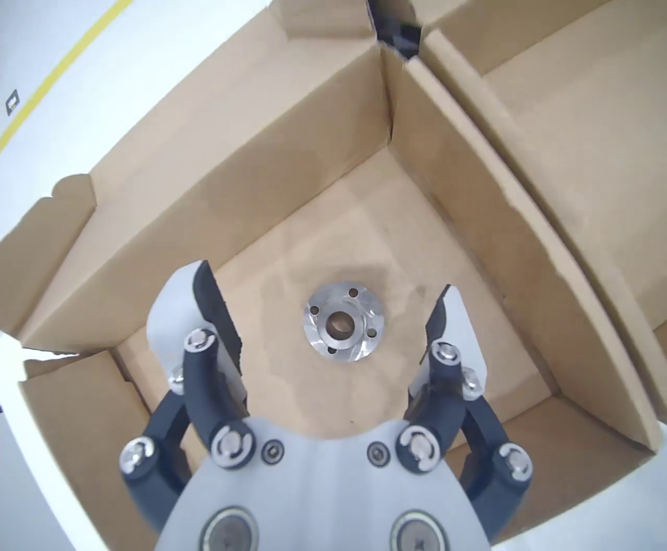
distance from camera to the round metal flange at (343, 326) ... 160 millimetres
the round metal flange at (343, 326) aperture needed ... 56 millimetres
